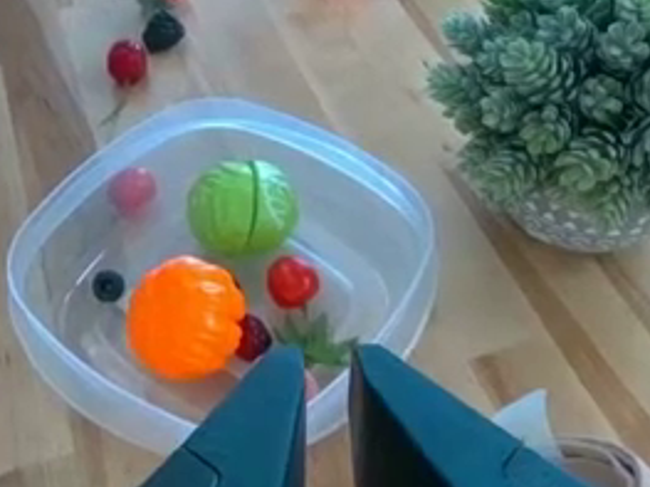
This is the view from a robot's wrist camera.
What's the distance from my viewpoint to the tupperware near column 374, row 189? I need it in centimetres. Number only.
43.6
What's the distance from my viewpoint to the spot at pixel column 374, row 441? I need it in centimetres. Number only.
9.0
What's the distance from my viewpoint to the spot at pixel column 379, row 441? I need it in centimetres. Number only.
8.8
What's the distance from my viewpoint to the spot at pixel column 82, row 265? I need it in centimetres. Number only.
41.4
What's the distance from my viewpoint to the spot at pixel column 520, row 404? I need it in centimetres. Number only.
37.3
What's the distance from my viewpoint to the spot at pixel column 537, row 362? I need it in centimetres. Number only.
40.2
